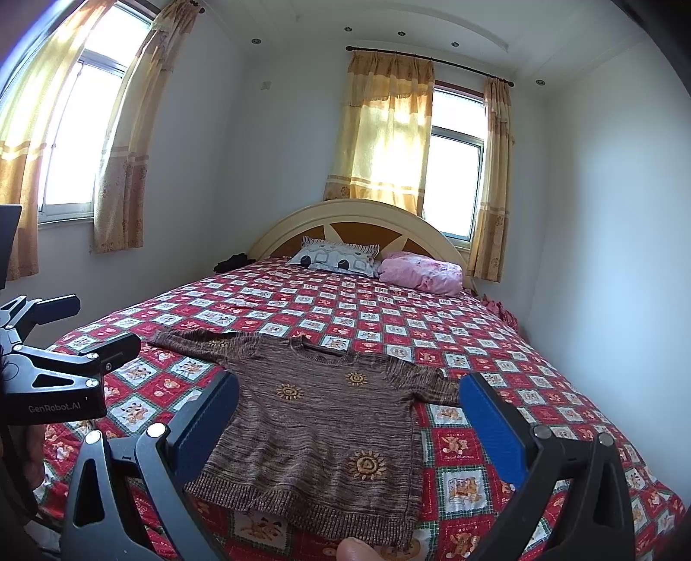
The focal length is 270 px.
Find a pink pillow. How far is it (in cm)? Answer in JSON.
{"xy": [404, 269], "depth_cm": 167.1}
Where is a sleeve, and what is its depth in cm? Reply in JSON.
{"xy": [428, 384], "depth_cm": 56.7}
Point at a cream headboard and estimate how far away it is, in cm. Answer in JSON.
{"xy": [349, 221], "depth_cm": 199.1}
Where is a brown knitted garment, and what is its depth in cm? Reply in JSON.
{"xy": [320, 446], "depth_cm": 35.6}
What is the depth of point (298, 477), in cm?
27.9
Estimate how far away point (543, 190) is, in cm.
176.2
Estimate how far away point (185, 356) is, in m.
0.53
